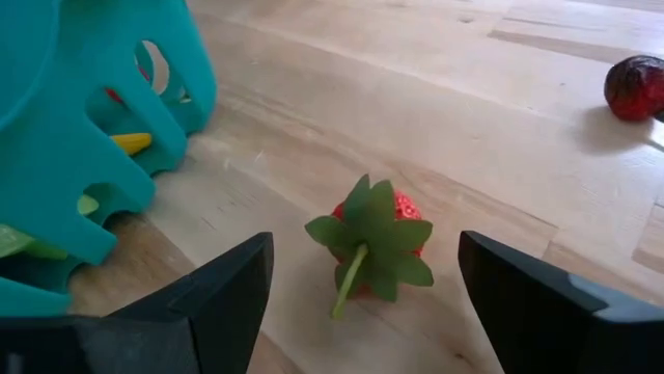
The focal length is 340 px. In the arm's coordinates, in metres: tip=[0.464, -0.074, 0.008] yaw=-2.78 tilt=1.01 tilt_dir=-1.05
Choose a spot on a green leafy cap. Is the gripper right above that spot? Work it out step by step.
Green leafy cap: pixel (370, 244)
Going straight down, the gripper lands at: (371, 245)
Offset right in the image ~ 0.001 m
Offset up in the image ~ -0.005 m
Image right, in the arm's axes = (cos(yaw), sin(yaw)) = (cos(-2.78), sin(-2.78)) = (-0.935, -0.354)
Image up, in the arm's axes = (-sin(yaw), cos(yaw)) = (0.354, -0.935)
Move = offset right * image right + offset up * image up = 0.001 * (-0.935, -0.354) + (-0.005) * (0.354, -0.935) = (-0.003, 0.004) m
Target = tip + move = (0.464, -0.074) + (-0.003, 0.004) = (0.461, -0.070) m
Distance to move = sqrt((-0.003)**2 + 0.004**2) = 0.005 m
Lined up (within 0.02 m)? 0.005 < 0.02, so yes
